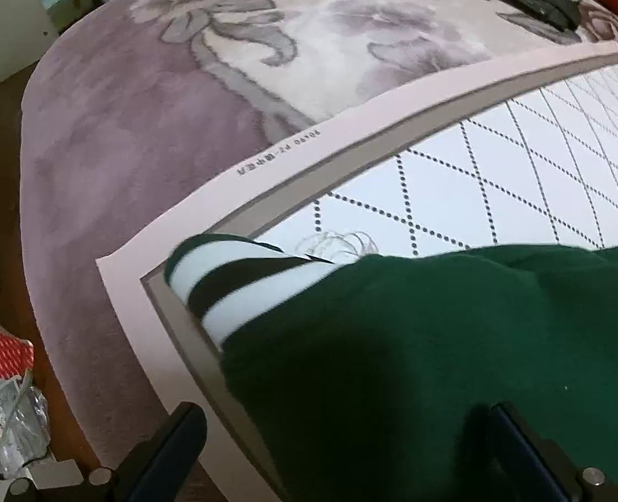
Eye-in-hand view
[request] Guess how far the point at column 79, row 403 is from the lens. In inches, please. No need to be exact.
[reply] 7in.
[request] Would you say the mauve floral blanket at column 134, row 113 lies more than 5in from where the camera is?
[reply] Yes.
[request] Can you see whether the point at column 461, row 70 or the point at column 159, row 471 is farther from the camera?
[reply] The point at column 461, row 70.
